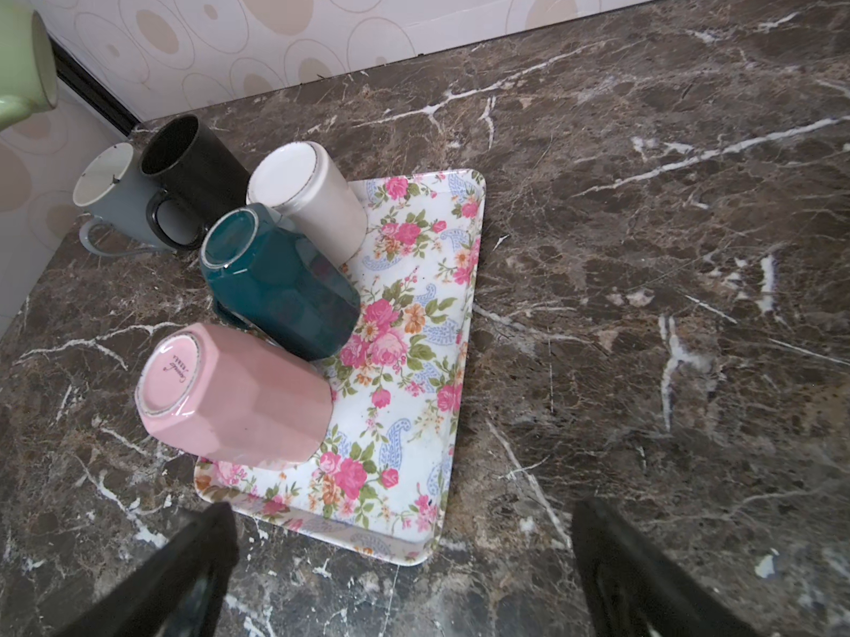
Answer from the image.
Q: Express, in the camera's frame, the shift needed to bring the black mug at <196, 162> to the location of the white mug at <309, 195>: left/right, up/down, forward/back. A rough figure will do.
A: right: 136 mm / down: 55 mm / back: 76 mm
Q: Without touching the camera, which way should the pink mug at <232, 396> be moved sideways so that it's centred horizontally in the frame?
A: right
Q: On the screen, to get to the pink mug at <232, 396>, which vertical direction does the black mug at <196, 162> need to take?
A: down
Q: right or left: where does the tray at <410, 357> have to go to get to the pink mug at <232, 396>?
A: left
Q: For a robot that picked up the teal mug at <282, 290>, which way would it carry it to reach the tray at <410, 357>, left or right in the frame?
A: right
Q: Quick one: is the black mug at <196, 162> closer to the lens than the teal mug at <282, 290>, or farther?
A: farther
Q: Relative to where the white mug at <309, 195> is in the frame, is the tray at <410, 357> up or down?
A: down
